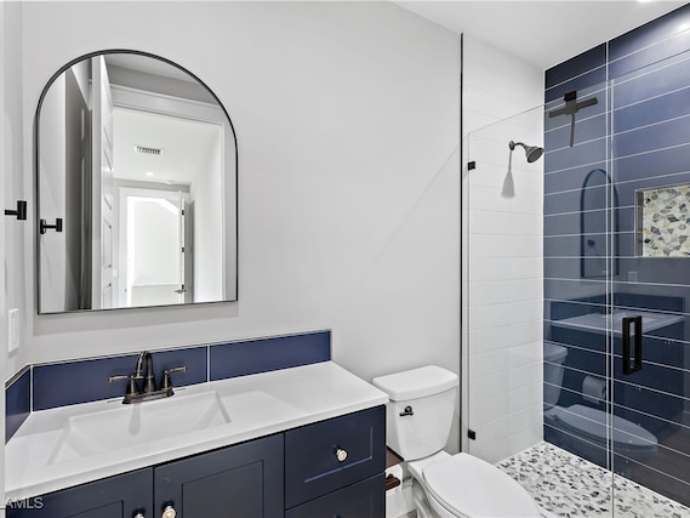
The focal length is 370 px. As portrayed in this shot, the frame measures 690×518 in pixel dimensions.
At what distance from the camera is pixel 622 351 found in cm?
185

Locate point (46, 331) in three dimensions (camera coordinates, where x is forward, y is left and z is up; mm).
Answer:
(1210, 968, -236)

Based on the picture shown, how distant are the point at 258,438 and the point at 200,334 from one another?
53 centimetres

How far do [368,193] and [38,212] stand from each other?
1.29m

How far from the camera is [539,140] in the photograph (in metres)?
2.12

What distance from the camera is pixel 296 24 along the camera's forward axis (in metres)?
1.64

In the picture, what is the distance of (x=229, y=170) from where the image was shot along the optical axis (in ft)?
4.92

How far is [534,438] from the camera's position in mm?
2269

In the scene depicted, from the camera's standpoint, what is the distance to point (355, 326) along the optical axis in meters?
1.81

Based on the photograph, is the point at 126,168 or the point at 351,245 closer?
the point at 126,168

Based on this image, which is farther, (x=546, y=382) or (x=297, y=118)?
(x=546, y=382)

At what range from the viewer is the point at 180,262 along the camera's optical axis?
4.72 feet

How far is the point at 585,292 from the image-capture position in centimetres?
201

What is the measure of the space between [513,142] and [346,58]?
3.67 feet

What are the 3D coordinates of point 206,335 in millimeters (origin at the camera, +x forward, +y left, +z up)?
(1459, 543, -300)

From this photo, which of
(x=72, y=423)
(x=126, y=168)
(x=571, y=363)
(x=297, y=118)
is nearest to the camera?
(x=72, y=423)

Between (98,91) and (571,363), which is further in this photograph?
(571,363)

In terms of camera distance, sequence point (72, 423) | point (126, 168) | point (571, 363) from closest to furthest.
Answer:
point (72, 423) → point (126, 168) → point (571, 363)

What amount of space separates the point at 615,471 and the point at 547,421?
15.6 inches

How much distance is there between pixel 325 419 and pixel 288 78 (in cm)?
139

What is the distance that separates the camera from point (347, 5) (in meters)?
1.78

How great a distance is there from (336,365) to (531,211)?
1521 millimetres

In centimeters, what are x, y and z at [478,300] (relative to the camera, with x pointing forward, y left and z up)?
(220, -80, -25)
